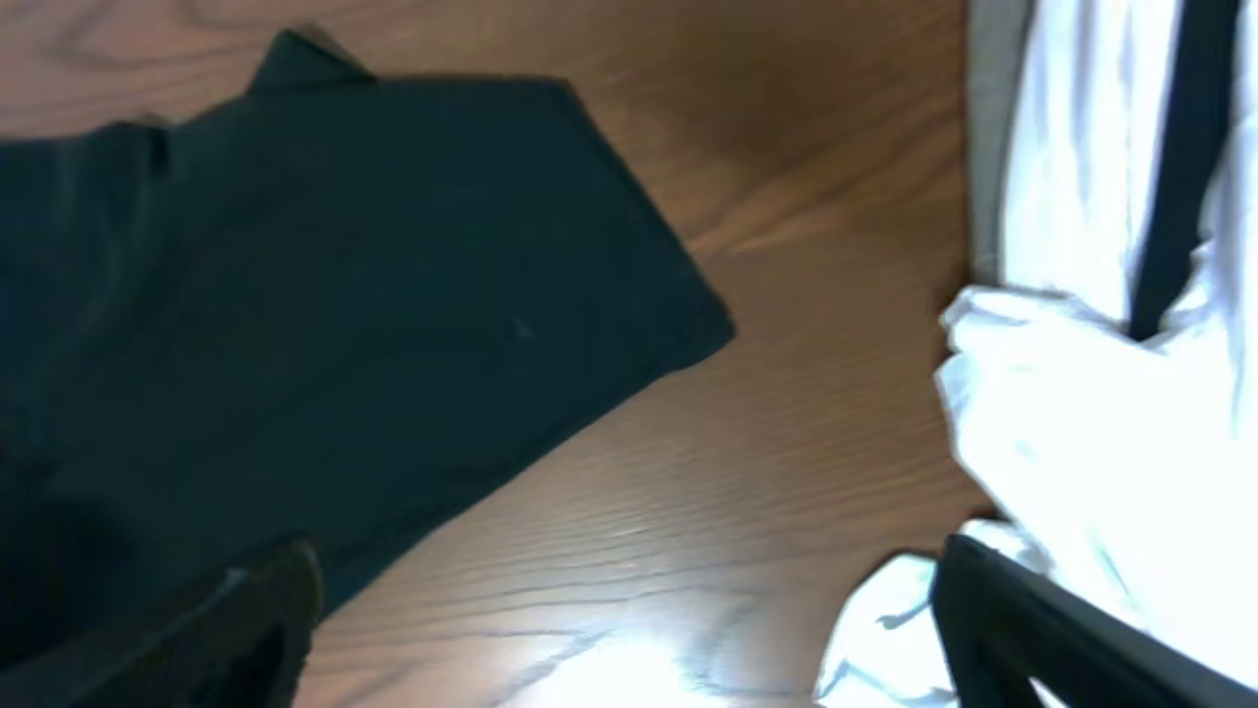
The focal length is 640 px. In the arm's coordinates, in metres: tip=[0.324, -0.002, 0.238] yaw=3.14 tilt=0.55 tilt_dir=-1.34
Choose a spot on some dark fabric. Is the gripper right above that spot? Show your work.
Dark fabric: at (1194, 136)
Where the gripper would land: (691, 466)
Offset right in the image ≈ 0.232 m
Offset up in the image ≈ 0.154 m
Image right, in the arm's axes = (cos(yaw), sin(yaw)) = (cos(3.14), sin(3.14)) = (-1.000, 0.002)
Image up, in the arm's axes = (-sin(yaw), cos(yaw)) = (-0.002, -1.000)
Move = offset right × image right + offset up × image up = 0.232 × (-1.000, 0.002) + 0.154 × (-0.002, -1.000) = (-0.232, -0.154) m
New position = tip + move = (0.324, -0.002) + (-0.232, -0.154) = (0.092, -0.156) m
Length of the move = √((-0.232)² + (-0.154)²) = 0.278 m
Lined up (within 0.02 m)? 0.278 ≥ 0.02, so no
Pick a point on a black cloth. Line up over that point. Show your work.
Black cloth: at (350, 282)
Where the gripper would land: (691, 466)
Offset right in the image ≈ -0.198 m
Offset up in the image ≈ 0.104 m
Image right, in the arm's axes = (cos(yaw), sin(yaw)) = (cos(3.14), sin(3.14)) = (-1.000, 0.002)
Image up, in the arm's axes = (-sin(yaw), cos(yaw)) = (-0.002, -1.000)
Move = offset right × image right + offset up × image up = -0.198 × (-1.000, 0.002) + 0.104 × (-0.002, -1.000) = (0.198, -0.104) m
New position = tip + move = (0.324, -0.002) + (0.198, -0.104) = (0.522, -0.106) m
Length of the move = √(0.198² + (-0.104)²) = 0.224 m
Lined up to begin with (within 0.02 m)? 0.224 ≥ 0.02, so no
